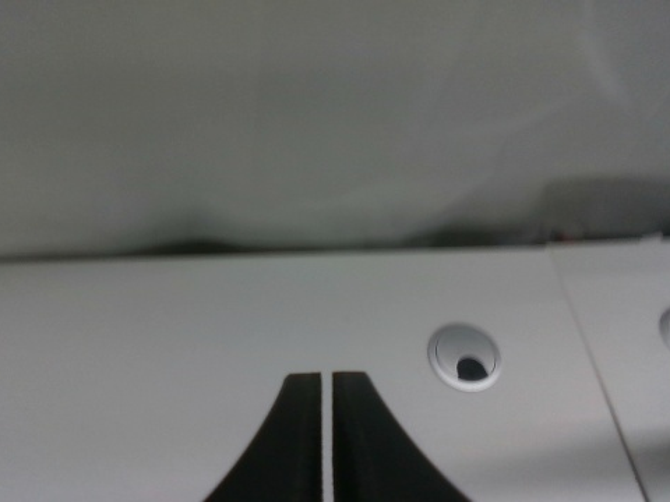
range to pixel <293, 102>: 42.5 centimeters
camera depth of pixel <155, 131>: 42.2 centimeters
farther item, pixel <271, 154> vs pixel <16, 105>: pixel <271, 154>
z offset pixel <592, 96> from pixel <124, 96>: 9.7 centimeters
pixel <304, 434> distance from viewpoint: 9.1 centimeters
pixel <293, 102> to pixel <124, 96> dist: 11.0 centimeters
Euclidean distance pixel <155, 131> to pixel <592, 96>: 32.3 centimeters
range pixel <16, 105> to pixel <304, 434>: 36.7 centimeters
